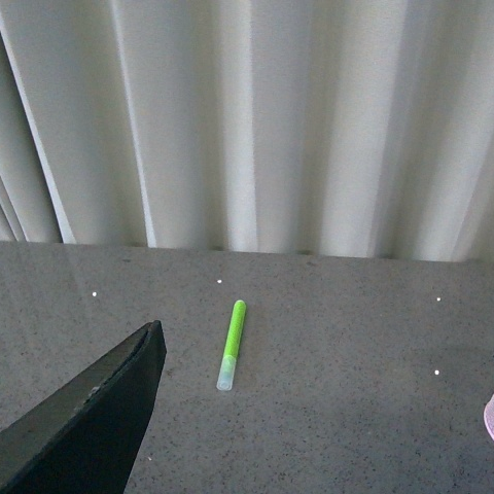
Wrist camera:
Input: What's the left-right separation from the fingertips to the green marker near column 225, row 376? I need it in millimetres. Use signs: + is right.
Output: -75
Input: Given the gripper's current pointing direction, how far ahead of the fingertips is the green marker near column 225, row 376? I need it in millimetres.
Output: 234
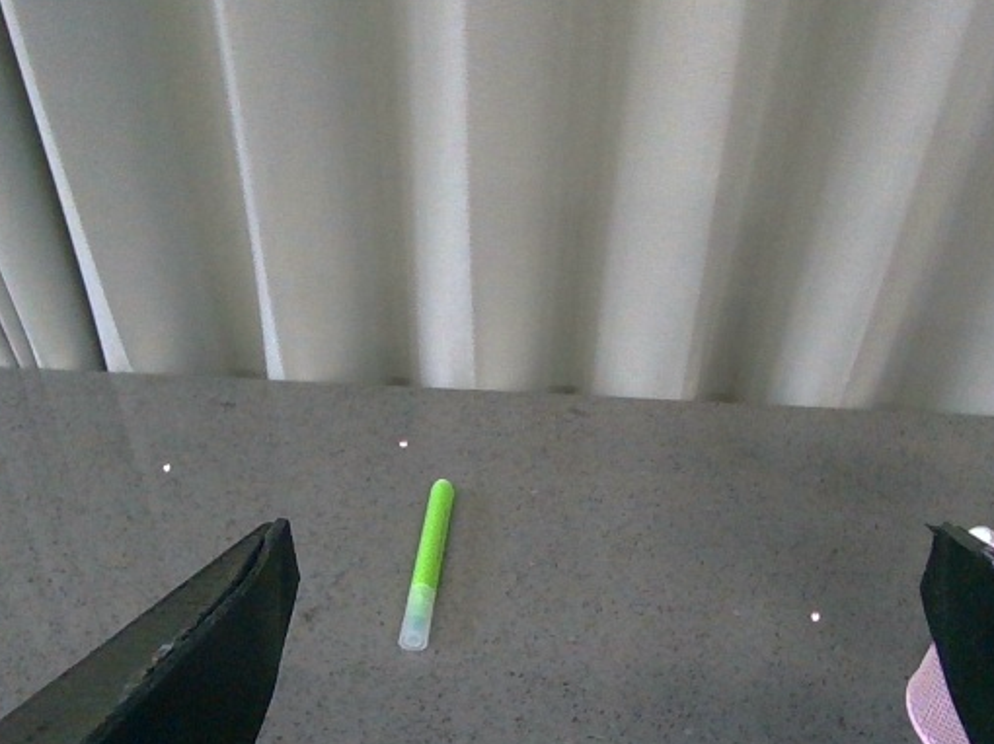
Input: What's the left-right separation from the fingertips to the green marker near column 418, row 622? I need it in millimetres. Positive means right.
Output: -72
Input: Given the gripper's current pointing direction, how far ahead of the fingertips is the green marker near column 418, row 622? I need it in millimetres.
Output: 236
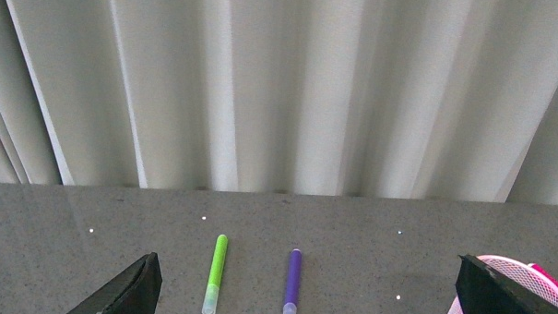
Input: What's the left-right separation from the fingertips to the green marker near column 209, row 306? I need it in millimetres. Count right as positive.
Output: -82
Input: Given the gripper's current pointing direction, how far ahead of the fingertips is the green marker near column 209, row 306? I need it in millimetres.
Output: 231
